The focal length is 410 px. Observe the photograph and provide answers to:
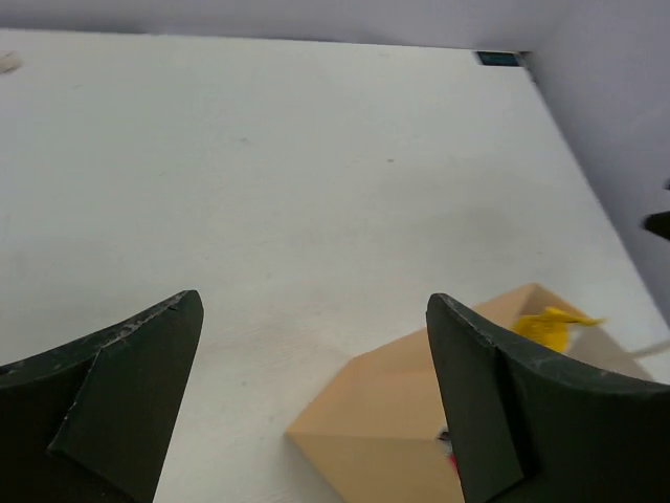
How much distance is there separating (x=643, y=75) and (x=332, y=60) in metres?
0.517

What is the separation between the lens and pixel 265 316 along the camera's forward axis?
444 millimetres

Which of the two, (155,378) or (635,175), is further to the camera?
(635,175)

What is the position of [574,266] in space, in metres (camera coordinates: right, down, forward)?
(0.383, 0.017, 0.632)

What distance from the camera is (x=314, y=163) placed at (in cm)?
53.8

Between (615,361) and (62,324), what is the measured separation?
1.427 ft

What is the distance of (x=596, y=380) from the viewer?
0.070 metres

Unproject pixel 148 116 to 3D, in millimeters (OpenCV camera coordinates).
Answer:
(-212, -164, 484)

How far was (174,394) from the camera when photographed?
125mm

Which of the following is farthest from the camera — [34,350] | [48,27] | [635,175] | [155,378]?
[635,175]

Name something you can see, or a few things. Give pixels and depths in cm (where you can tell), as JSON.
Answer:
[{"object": "bag", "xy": [419, 420]}, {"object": "yellow packet", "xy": [550, 328], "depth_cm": 20.8}]

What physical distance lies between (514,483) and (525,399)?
0.062 ft

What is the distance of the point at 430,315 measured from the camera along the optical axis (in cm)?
14.5

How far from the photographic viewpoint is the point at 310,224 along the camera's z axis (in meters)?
0.503

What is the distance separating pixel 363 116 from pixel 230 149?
209 mm

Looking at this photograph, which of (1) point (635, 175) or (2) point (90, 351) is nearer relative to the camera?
(2) point (90, 351)

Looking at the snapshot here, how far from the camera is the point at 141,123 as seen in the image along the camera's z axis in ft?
1.569

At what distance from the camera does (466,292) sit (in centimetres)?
54.4
